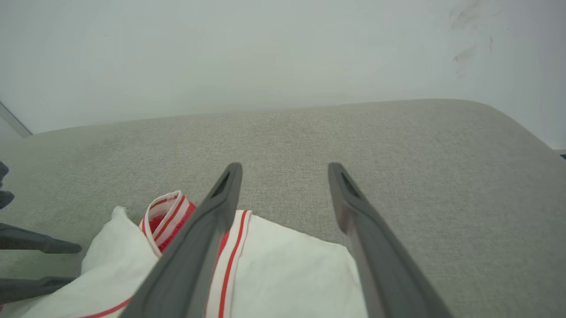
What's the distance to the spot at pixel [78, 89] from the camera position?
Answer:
62.3 cm.
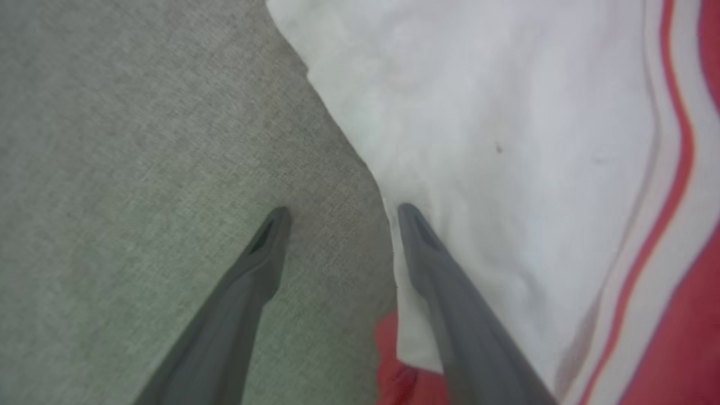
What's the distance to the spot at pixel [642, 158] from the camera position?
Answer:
10.5 cm.
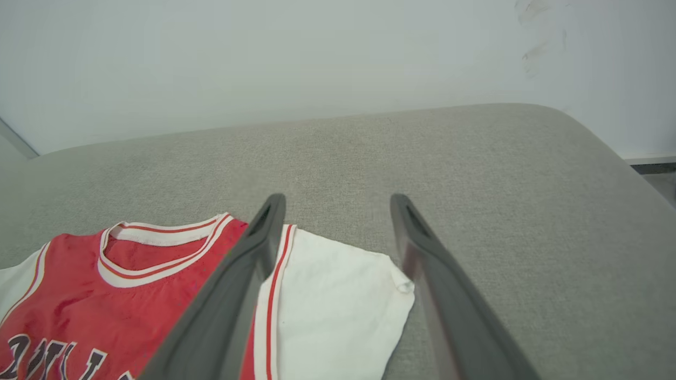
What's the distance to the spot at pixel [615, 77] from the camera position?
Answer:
54.6 cm.
